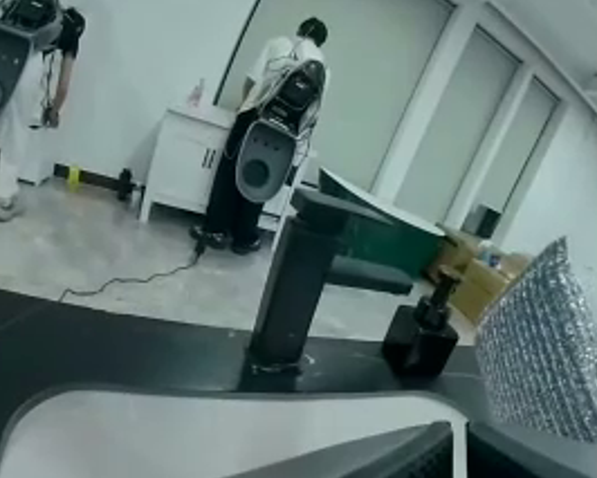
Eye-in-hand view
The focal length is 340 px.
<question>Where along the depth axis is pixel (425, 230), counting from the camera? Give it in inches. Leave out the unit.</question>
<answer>102</answer>
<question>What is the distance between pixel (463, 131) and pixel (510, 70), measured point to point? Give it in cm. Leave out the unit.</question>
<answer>88</answer>
